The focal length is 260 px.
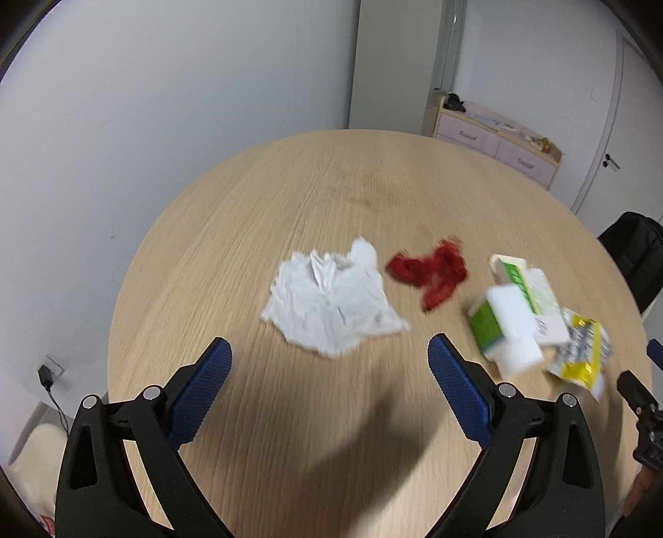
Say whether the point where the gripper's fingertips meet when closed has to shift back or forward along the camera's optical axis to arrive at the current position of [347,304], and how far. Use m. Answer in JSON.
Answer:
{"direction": "forward", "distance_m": 0.054}

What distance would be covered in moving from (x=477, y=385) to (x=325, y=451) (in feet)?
0.33

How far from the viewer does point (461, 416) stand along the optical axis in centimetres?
7.5

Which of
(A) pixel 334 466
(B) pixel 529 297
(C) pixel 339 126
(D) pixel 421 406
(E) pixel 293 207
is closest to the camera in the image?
(A) pixel 334 466

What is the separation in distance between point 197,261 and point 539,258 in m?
0.41

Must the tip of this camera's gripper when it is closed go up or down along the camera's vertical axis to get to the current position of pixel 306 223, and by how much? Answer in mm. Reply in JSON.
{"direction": "up", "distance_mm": 87}

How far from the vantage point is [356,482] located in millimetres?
110

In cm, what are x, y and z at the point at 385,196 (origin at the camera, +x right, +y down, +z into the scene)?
(7.4, -9.8, 31.4)

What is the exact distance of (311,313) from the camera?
0.564 ft

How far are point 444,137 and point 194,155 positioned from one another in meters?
1.33

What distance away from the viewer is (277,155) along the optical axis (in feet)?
1.28

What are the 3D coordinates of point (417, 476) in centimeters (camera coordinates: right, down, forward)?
(5.4, 12.5, 11.1)

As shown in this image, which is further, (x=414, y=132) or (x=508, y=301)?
(x=414, y=132)

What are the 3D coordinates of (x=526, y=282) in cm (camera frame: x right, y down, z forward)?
(19.4, 1.0, 19.6)

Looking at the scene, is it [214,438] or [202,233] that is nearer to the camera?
[214,438]

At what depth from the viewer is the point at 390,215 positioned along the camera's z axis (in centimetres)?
28.5

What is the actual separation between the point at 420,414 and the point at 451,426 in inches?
1.01

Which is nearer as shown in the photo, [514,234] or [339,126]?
[514,234]

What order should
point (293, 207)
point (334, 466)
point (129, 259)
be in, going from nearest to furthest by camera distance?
point (334, 466)
point (293, 207)
point (129, 259)

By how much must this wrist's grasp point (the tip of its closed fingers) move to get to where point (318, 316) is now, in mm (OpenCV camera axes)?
(-7, -5, 40)

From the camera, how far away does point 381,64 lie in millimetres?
859

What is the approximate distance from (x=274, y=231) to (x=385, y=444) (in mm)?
215

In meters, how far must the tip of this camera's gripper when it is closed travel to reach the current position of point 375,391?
0.06

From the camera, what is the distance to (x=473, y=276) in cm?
22.7

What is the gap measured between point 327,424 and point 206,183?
0.34m

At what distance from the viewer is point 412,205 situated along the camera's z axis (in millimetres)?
305

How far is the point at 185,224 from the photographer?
259mm
